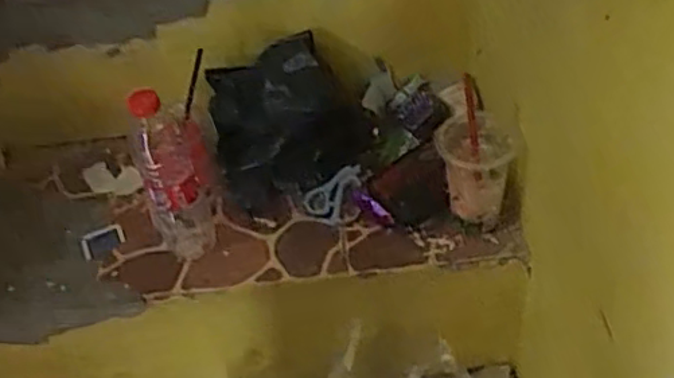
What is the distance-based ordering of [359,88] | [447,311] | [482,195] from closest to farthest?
1. [482,195]
2. [447,311]
3. [359,88]

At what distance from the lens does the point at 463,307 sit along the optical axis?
97.5 cm

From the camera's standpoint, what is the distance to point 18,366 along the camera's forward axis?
1081 mm

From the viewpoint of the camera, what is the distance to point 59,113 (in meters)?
1.198

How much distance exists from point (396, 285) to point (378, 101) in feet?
1.008

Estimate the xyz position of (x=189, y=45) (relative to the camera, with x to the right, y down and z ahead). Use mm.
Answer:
(-217, -211, 1122)

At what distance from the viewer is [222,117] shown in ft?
3.383

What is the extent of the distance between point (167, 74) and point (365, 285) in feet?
1.477

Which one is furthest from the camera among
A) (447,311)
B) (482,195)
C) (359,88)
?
(359,88)

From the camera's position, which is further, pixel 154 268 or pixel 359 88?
pixel 359 88

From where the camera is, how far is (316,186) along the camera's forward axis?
1038 millimetres

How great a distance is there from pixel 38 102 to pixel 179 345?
0.459 metres

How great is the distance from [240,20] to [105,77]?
22.8 centimetres

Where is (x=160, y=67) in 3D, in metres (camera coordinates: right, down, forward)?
(-0.260, -0.179, 1.128)

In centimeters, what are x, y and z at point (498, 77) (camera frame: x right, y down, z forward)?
(25.4, -17.6, 119.9)

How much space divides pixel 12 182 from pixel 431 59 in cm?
66.9

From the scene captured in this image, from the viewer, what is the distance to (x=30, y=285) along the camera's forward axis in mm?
969

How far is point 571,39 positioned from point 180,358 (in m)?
0.724

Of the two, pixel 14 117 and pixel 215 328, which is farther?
pixel 14 117

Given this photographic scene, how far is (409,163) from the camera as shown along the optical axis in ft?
3.287

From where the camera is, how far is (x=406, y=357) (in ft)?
3.288

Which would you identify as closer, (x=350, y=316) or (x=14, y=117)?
(x=350, y=316)

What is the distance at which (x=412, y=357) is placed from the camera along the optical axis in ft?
3.295
